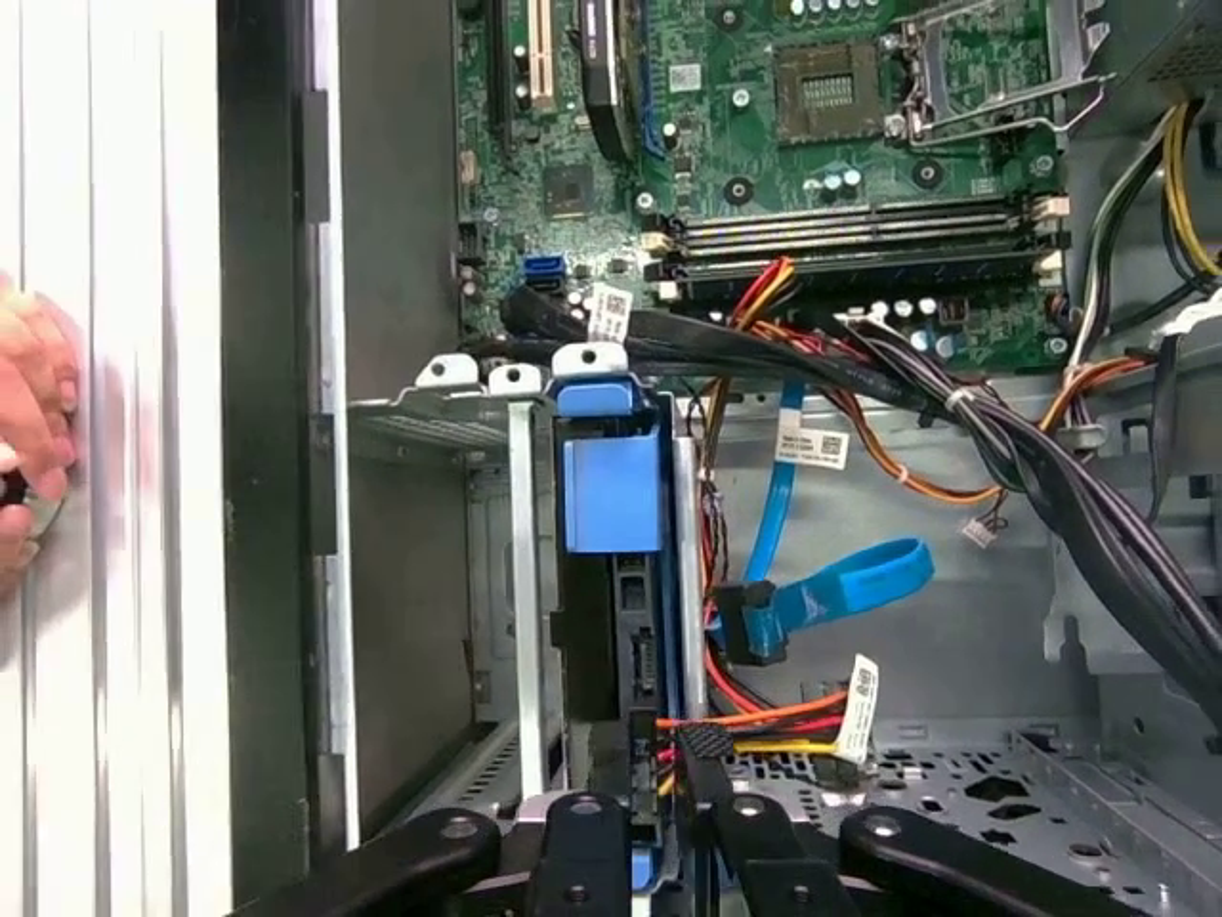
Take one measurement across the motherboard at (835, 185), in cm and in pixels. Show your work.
Actual size ≈ 24.3 cm
Edges: (461, 185), (1060, 185)
Apparent size = 1060 - 461 = 599 px
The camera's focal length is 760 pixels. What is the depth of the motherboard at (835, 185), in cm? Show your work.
Depth = focal length × actual size / apparent size = 760 × 24.3 / 599 = 30.8 cm
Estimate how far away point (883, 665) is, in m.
0.313
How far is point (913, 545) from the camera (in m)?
0.187
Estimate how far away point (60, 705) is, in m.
0.365
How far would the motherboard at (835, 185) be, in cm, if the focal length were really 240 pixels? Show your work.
Depth = focal length × actual size / apparent size = 240 × 24.3 / 599 = 9.7 cm
